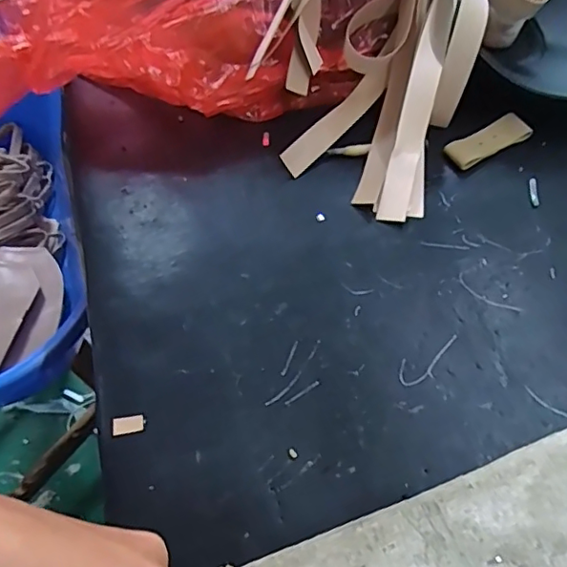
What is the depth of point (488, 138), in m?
0.38
